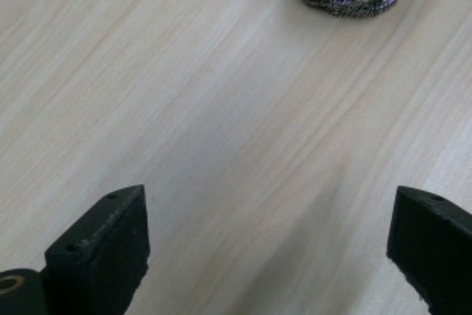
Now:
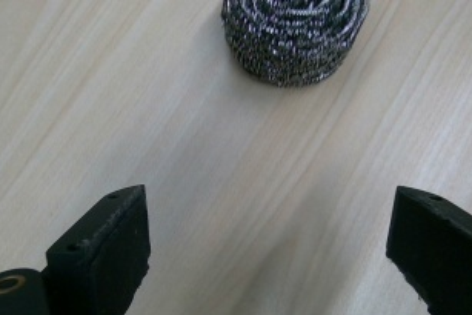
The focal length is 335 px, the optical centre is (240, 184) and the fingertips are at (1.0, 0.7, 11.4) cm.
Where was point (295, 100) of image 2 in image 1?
[350, 33]
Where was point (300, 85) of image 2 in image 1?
[358, 15]
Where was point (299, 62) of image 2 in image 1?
out of view
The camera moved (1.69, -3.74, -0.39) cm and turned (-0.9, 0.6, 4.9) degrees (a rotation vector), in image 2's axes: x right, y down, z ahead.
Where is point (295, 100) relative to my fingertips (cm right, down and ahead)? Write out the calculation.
In image 1: (350, 33)
Lens distortion: small
Without the rotation = (350, 33) rotated by (0.9, -0.6, -4.9) degrees = (333, 18)
Shift in y = 18 - 100 = -82 px
Pixels from centre = 18 - 184 = -166 px
Depth = (focal length * move down - pixels from centre * move ahead) / shift = (335 * (-3.74) - (-166) * (-0.39)) / (-82) = (-1252.9 - 64.74) / (-82) = -1317.64 / (-82) = 16.1 cm
Right of the camera = (x - centre x) * depth / focal length = (295 - 240) * 16.1 / 335 = 2.6 cm
Down from the camera = (y - centre y) * depth / focal length = (100 - 184) * 16.1 / 335 = -4.0 cm
Offset = (right, down, depth) - fingertips = (2.6, -4.0, 16.1) - (1.0, 0.7, 11.4) = (1.6, -4.7, 4.7) cm
Would the fingertips close on that exact spot? no
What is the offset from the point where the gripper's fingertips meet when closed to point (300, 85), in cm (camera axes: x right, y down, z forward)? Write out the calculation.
In image 1: (358, 15)
Lens distortion: small
Without the rotation = (358, 15) rotated by (0.9, -0.6, -4.9) degrees = (340, 0)
Shift in y = 0 - 85 = -85 px
Pixels from centre = 0 - 184 = -184 px
Depth = (focal length * move down - pixels from centre * move ahead) / shift = (335 * (-3.74) - (-184) * (-0.39)) / (-85) = (-1252.9 - 71.76) / (-85) = -1324.66 / (-85) = 15.6 cm
Right of the camera = (x - centre x) * depth / focal length = (300 - 240) * 15.6 / 335 = 2.8 cm
Down from the camera = (y - centre y) * depth / focal length = (85 - 184) * 15.6 / 335 = -4.6 cm
Offset = (right, down, depth) - fingertips = (2.8, -4.6, 15.6) - (1.0, 0.7, 11.4) = (1.8, -5.3, 4.2) cm
Would the fingertips close on that exact spot? no
